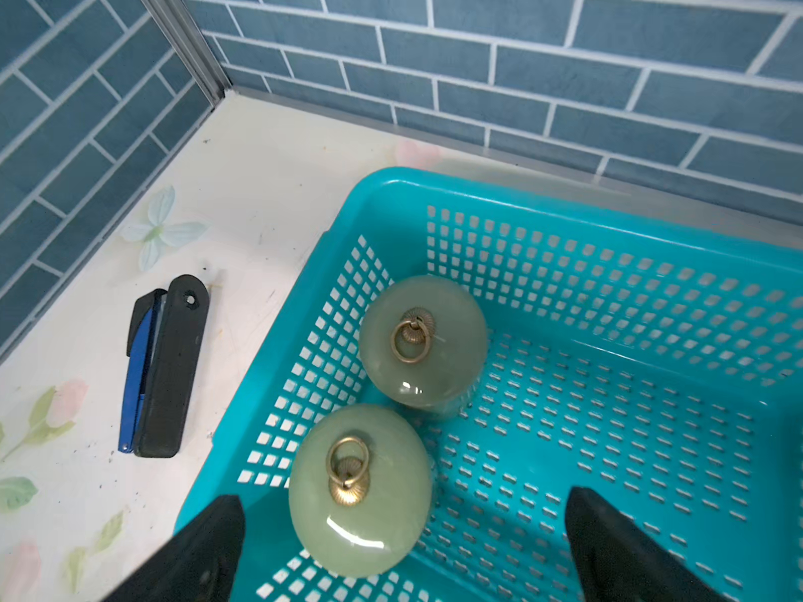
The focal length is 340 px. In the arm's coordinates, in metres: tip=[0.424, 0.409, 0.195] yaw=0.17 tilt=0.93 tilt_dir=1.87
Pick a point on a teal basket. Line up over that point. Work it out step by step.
Teal basket: at (676, 381)
Going straight down, the gripper lands at: (431, 496)
Offset right in the picture ≈ 0.185 m
Offset up in the picture ≈ 0.075 m
Picture right, in the arm's axes = (cos(yaw), sin(yaw)) = (cos(0.17), sin(0.17)) = (0.986, 0.169)
Picture up, in the arm's axes = (-sin(yaw), cos(yaw)) = (-0.169, 0.986)
Move = offset right × picture right + offset up × picture up = 0.185 × (0.986, 0.169) + 0.075 × (-0.169, 0.986) = (0.170, 0.105) m
Target = tip + move = (0.424, 0.409) + (0.170, 0.105) = (0.594, 0.514) m
Distance to move = √(0.170² + 0.105²) = 0.200 m
Already lined up (within 0.02 m)? 0.200 ≥ 0.02, so no
